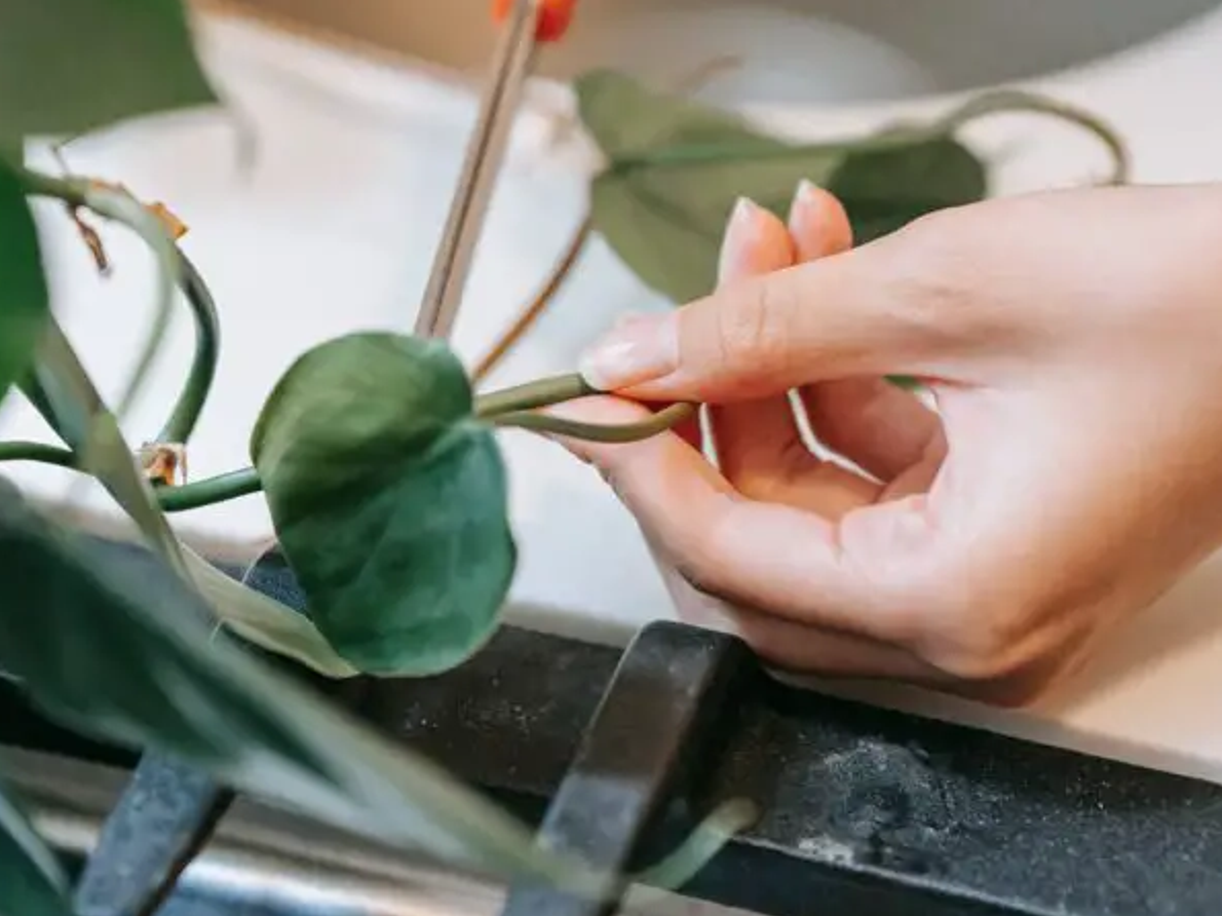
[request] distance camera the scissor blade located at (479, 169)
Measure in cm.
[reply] Somewhere near 61.9 cm.
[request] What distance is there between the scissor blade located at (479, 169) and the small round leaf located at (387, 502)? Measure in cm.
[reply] Close to 15.5 cm.
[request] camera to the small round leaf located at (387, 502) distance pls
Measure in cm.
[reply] 47.5 cm or so.
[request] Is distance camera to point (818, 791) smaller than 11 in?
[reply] no
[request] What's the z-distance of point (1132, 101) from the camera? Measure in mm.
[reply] About 674 mm from the camera.
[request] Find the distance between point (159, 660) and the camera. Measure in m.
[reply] 0.393 m, roughly.
